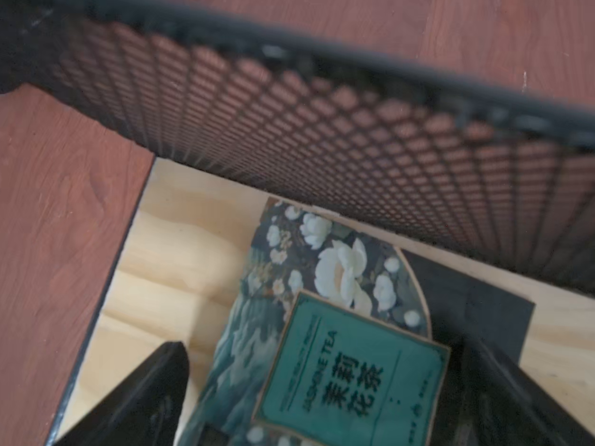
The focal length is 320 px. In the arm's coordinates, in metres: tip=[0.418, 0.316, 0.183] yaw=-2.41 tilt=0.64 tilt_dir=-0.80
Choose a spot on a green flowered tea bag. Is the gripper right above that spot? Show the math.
Green flowered tea bag: pixel (350, 383)
Spot straight below the gripper: (332, 362)
Gap right in the picture: about 0.006 m
Gap up in the picture: about -0.003 m
Picture right, in the arm's axes = (cos(yaw), sin(yaw)) = (cos(-2.41), sin(-2.41)) = (-0.744, -0.668)
Picture up, in the arm's axes = (-sin(yaw), cos(yaw)) = (0.668, -0.744)
Move = gap right * picture right + gap up * picture up = 0.006 * (-0.744, -0.668) + (-0.003) * (0.668, -0.744) = (-0.006, -0.002) m
Target = tip + move = (0.418, 0.316) + (-0.006, -0.002) = (0.412, 0.314) m
Length of the move = sqrt((-0.006)^2 + (-0.002)^2) = 0.006 m
Lined up (within 0.02 m)? 0.006 < 0.02, so yes
